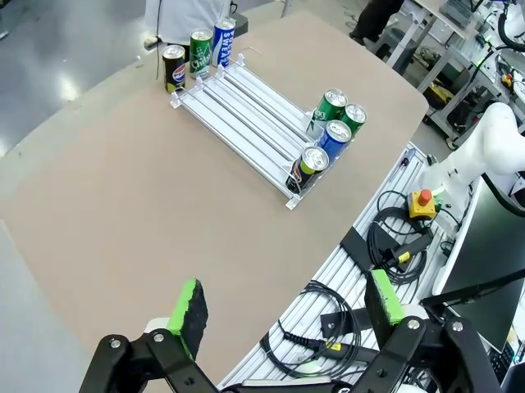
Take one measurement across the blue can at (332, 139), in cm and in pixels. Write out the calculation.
Real span ≈ 4.9 cm
Opposite edges: (322, 132), (343, 147)
Span in pixels = √((343 - 322)² + (147 - 132)²) = 26 px
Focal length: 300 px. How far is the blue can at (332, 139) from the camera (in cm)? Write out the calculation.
Distance = focal length × real span / span in pixels = 300 × 4.9 / 26 = 56.5 cm
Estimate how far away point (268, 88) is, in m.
0.74
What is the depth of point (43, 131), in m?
1.49
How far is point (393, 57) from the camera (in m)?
1.91
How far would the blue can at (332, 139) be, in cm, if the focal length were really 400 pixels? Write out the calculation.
Distance = focal length × real span / span in pixels = 400 × 4.9 / 26 = 75.4 cm
